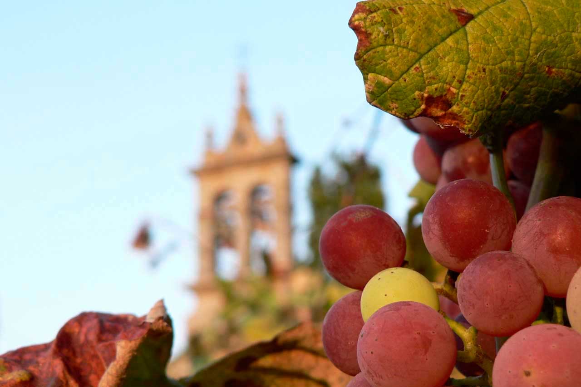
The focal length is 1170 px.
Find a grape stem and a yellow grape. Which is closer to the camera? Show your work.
Grape stem: pixel (547, 167), depth ≈ 27.6 cm
Yellow grape: pixel (396, 291), depth ≈ 25.0 cm
Compare the depths: 25.0 < 27.6
Closer to the camera: yellow grape
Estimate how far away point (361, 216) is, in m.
0.27
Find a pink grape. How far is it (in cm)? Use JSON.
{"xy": [467, 223], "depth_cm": 25.2}
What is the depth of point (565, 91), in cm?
25.8
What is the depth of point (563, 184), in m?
0.28
